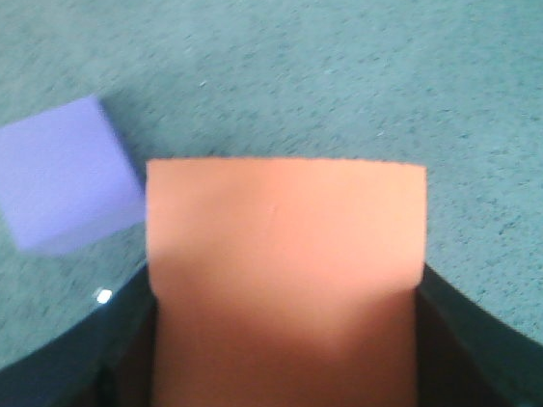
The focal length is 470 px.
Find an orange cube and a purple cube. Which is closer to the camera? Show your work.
Orange cube: pixel (285, 285), depth ≈ 9.4 cm
Purple cube: pixel (56, 173), depth ≈ 23.0 cm
Comparison: 9.4 < 23.0
Closer: orange cube
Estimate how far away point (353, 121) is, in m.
0.323
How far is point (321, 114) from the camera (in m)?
0.321
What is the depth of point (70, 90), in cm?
29.9
